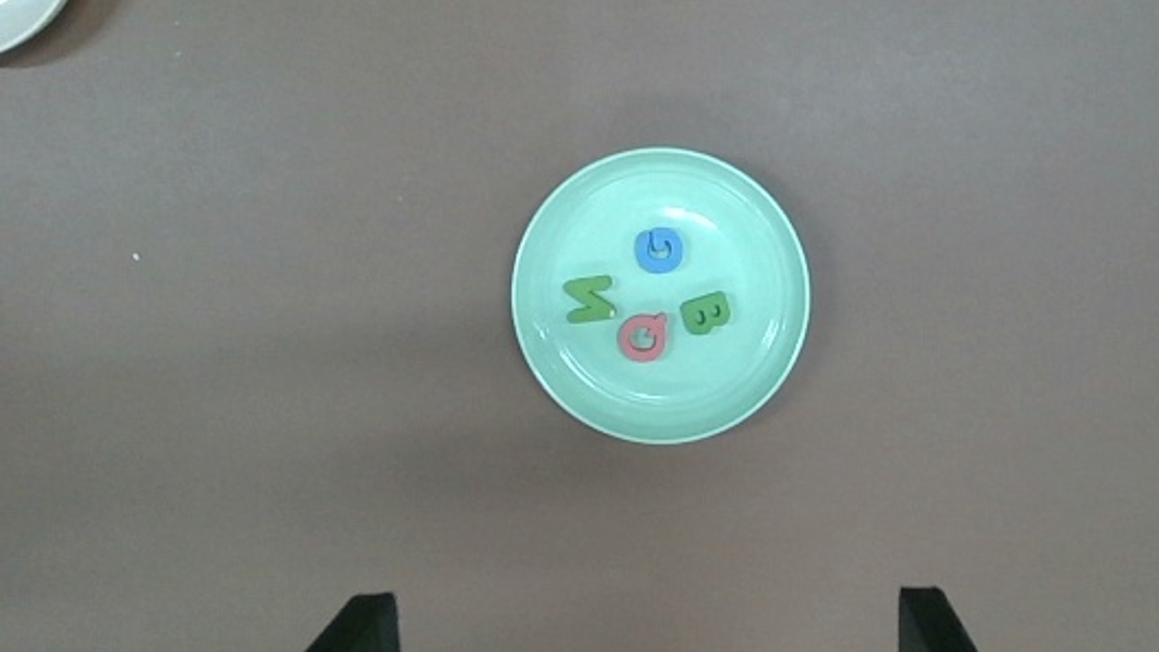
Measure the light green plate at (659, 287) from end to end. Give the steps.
True size ≈ 19.8 cm
Edge pixels: (512, 296), (808, 296)
Size in the image = 808 - 512 = 296 px
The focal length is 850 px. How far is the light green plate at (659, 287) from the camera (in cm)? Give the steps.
Depth = focal length × true size / size in the image = 850 × 19.8 / 296 = 56.9 cm
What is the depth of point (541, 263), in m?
0.58
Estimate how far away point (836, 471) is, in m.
0.60
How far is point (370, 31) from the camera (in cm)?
57.1
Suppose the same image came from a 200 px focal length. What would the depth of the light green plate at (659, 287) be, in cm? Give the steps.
Depth = focal length × true size / size in the image = 200 × 19.8 / 296 = 13.4 cm
